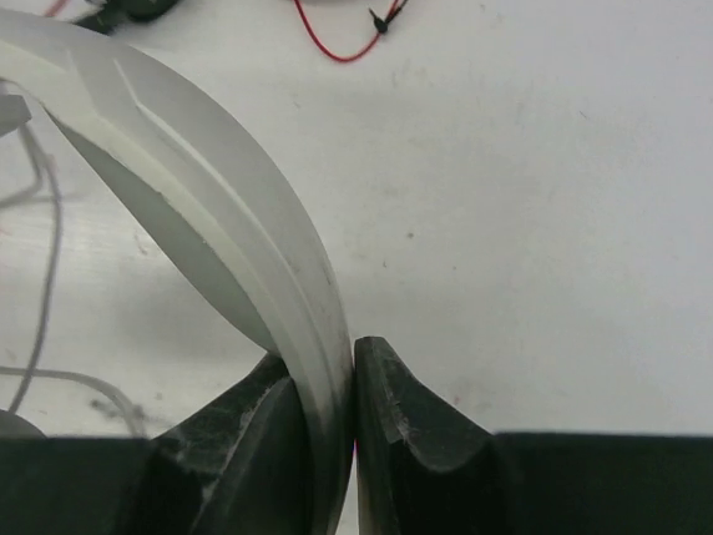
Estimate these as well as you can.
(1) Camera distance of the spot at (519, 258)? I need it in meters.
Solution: 0.432 m
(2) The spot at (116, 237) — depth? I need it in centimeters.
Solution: 39.1 cm
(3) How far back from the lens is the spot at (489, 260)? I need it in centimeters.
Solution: 42.9 cm
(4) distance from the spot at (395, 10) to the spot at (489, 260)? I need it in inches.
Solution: 8.2 in
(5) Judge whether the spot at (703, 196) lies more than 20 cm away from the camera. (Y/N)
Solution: Y
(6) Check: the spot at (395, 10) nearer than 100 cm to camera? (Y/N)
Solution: Y
